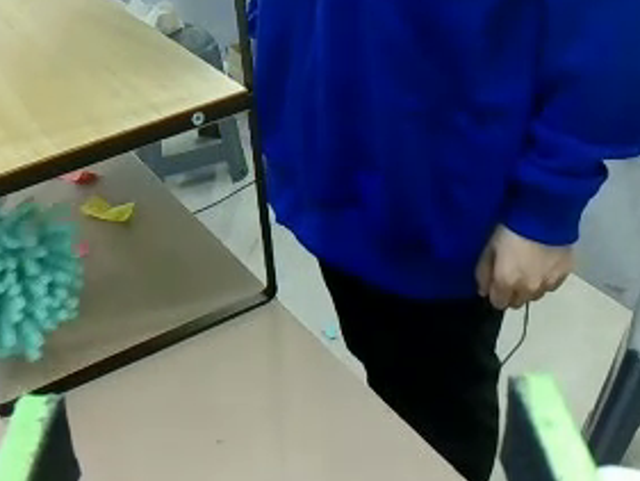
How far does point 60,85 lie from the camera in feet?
1.670

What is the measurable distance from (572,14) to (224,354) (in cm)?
33.6

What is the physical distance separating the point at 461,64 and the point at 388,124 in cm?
8.8

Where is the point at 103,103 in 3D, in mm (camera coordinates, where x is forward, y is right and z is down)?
(479, -131, -82)

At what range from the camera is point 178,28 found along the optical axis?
2352mm

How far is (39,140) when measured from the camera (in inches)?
17.61

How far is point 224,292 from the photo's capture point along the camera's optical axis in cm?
58.8

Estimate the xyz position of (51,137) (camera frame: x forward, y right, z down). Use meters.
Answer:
(0.446, -0.153, -0.057)

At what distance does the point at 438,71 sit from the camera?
629 millimetres

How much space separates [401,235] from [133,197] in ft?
0.787

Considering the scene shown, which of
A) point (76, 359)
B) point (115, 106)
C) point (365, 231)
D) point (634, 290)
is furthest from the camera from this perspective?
point (634, 290)

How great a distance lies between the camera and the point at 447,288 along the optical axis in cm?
75.4

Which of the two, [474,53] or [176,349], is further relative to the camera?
[474,53]

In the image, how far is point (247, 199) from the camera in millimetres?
2374

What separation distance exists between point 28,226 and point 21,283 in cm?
3.7

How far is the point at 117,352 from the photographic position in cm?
53.7

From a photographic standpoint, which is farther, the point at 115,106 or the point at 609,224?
the point at 609,224
